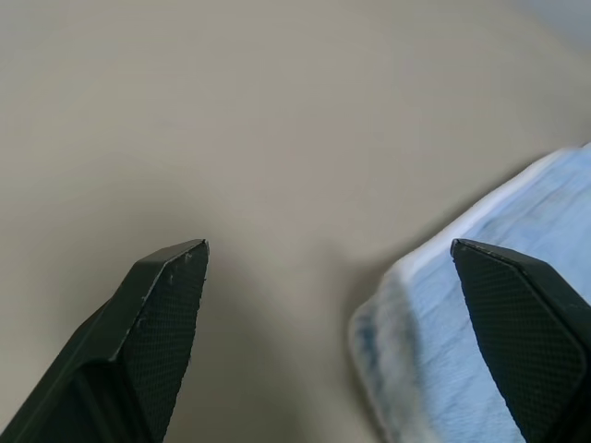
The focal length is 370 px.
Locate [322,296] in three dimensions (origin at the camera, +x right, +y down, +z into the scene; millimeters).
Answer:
(11, 30, 146)

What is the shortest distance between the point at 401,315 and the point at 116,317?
11.4 centimetres

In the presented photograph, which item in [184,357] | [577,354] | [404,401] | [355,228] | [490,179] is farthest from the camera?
[490,179]

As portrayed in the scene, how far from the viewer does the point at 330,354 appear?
0.433 ft

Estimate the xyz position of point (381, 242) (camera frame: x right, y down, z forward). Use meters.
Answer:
(0.041, 0.009, 0.174)

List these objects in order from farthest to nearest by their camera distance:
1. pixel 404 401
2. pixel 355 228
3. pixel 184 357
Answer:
pixel 355 228
pixel 404 401
pixel 184 357

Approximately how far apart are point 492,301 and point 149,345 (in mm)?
73

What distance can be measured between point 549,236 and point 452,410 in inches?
5.28

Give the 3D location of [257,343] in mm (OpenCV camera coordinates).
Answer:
(-13, 42, 125)

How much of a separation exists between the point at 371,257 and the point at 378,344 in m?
0.04

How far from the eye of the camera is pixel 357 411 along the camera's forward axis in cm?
12.3

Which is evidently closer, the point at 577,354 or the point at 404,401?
the point at 577,354

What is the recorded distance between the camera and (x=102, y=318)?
0.06m

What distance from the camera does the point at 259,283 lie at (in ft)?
0.46

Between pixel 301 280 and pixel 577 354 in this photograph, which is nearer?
pixel 577 354

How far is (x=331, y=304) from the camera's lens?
14.5 centimetres

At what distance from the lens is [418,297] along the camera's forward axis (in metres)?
0.15

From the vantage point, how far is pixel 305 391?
121mm

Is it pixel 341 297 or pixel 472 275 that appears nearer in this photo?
pixel 472 275

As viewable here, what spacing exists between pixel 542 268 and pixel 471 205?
0.16 m

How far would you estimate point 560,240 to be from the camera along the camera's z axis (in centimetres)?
20.7

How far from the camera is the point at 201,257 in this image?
0.10 meters

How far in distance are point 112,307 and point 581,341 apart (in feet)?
0.26
